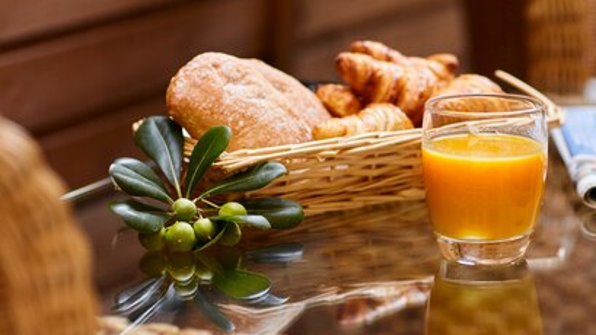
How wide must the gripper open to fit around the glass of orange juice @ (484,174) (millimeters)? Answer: 77 mm
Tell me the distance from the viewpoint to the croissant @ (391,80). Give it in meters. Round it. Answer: 1.36 m
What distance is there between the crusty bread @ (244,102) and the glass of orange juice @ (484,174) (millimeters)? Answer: 189 mm
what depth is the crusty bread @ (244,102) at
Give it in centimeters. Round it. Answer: 129 cm
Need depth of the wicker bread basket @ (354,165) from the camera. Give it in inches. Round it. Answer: 50 in
